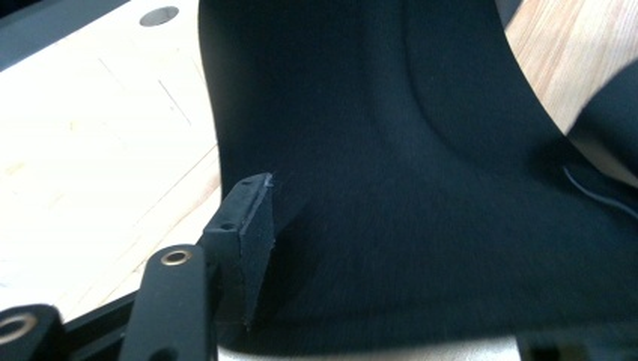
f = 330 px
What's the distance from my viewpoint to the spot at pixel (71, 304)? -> about 0.167 m
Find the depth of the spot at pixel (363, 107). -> about 0.196 m
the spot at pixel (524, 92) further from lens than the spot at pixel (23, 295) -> yes
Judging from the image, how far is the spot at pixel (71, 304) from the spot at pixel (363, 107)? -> about 0.190 m
